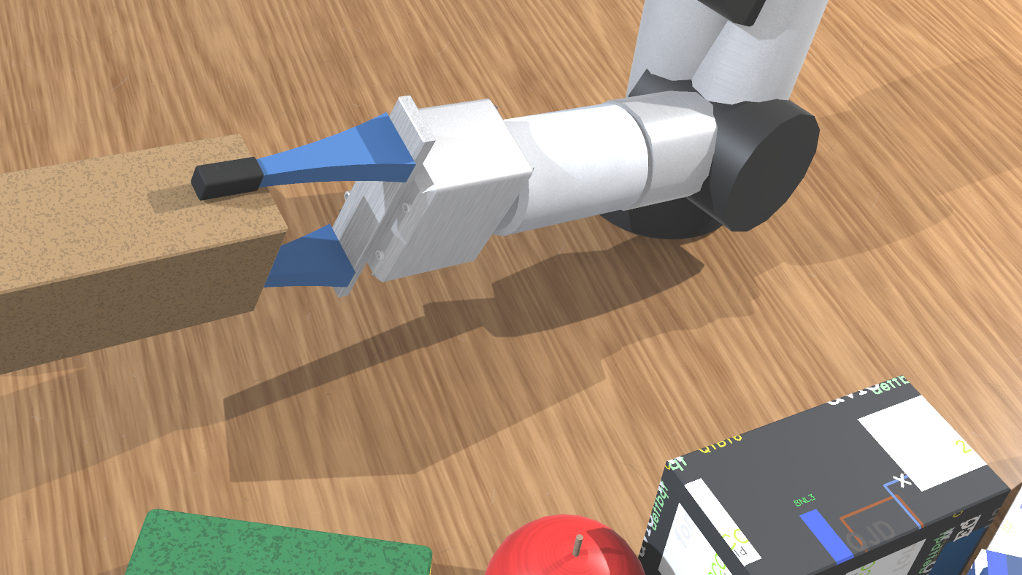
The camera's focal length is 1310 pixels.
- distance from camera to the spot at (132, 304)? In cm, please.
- 47.4 centimetres
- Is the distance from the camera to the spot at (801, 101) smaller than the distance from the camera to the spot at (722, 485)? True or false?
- false
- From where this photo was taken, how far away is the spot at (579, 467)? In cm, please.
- 58.0 centimetres
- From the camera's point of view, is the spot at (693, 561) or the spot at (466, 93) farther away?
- the spot at (466, 93)
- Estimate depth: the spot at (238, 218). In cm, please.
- 47.8 centimetres
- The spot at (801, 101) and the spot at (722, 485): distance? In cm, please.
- 39.4 centimetres
